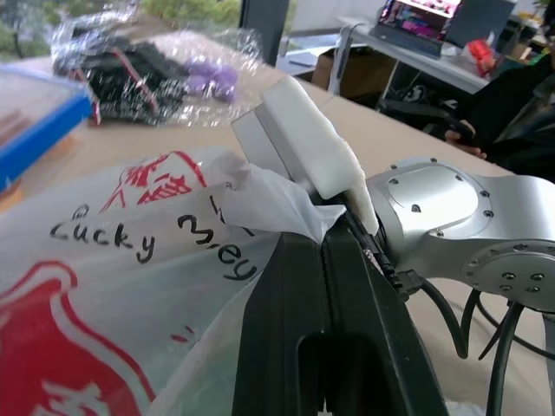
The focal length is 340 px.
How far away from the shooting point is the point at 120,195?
137 mm

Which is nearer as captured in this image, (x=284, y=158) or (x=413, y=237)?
(x=284, y=158)

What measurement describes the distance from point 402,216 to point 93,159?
1.014 ft

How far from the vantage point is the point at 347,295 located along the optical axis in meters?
0.064

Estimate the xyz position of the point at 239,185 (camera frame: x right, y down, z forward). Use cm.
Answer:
(-1.2, -0.7, 10.5)

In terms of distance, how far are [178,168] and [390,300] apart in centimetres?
9.5

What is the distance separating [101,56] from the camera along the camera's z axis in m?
0.377

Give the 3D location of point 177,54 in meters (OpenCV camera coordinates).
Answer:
(-0.144, -0.220, 0.477)

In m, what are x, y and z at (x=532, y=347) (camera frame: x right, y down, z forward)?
(0.212, 0.116, 0.284)

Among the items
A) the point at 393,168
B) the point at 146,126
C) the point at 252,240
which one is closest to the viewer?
the point at 252,240

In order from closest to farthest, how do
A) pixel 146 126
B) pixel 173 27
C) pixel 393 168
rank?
pixel 393 168 → pixel 146 126 → pixel 173 27

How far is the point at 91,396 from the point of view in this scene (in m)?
0.117

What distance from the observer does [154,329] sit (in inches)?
4.31

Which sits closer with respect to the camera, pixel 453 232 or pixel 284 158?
pixel 284 158

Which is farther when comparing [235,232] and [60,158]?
[60,158]

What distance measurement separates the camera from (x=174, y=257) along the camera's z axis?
11.3 centimetres

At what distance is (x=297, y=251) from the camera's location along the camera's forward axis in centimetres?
7.4

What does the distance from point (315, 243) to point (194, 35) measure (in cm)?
54.0

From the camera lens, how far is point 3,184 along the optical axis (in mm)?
221

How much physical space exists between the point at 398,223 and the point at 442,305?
0.135 meters

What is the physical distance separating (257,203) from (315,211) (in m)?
0.018

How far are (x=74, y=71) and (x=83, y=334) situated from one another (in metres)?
0.346

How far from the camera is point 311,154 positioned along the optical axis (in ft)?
0.344
